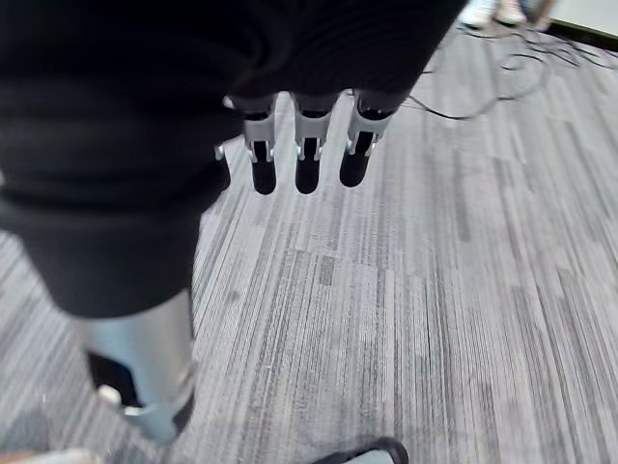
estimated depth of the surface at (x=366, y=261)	66.1 cm
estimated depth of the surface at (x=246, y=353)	53.8 cm
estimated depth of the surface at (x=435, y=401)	54.7 cm
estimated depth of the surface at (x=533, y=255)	72.1 cm
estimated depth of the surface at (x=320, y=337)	56.9 cm
